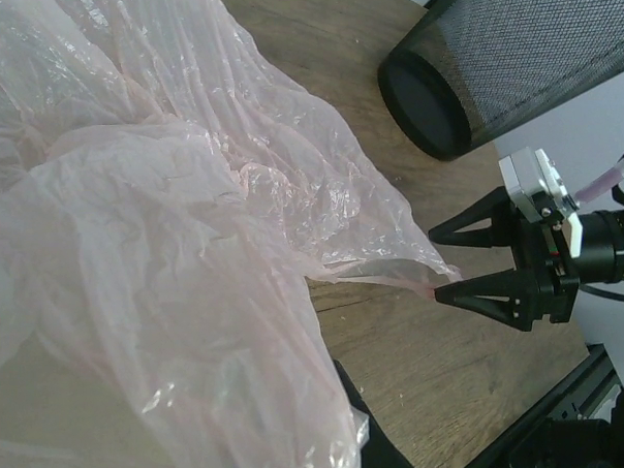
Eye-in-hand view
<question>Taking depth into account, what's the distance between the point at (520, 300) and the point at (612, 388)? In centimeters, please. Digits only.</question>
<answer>50.8</answer>
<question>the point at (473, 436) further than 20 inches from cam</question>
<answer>Nope.</answer>
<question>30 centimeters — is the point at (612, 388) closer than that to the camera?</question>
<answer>Nope.</answer>
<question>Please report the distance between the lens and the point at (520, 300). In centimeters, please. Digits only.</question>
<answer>30.5</answer>
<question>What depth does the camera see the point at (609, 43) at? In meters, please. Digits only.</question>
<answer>0.417</answer>
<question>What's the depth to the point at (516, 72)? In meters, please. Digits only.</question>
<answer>0.531</answer>
